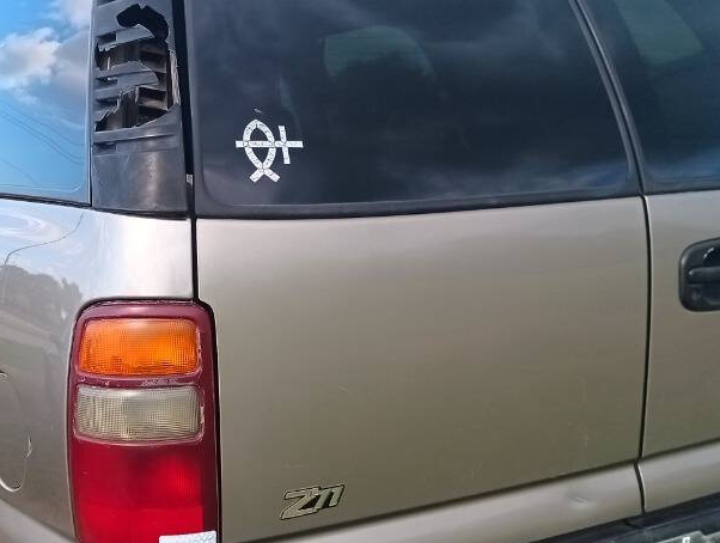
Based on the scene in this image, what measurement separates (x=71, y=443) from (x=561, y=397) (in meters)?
0.91

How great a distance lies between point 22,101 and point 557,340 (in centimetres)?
120

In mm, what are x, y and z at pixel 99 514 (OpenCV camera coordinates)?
(-422, 396, 1769)

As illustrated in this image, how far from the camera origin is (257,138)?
1870 mm

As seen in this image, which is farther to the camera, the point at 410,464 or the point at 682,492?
the point at 682,492

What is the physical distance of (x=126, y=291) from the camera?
1748mm

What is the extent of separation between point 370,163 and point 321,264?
22cm

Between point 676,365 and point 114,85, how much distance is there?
1.22 metres

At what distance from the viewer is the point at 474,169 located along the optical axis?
6.79 ft

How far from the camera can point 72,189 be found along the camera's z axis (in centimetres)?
197

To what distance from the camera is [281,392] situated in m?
1.81

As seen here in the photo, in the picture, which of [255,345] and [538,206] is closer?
[255,345]

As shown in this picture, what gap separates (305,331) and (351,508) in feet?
1.08

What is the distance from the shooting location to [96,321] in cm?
176

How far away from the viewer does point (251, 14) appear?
1971 millimetres

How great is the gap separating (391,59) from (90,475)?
919 millimetres

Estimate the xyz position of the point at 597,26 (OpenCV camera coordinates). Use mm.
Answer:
(474, -493, 2359)

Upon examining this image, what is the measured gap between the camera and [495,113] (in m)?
2.15

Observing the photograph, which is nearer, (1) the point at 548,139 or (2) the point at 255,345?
(2) the point at 255,345

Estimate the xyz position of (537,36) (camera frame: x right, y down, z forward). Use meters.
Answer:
(0.34, -0.46, 2.27)

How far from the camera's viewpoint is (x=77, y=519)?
1801mm
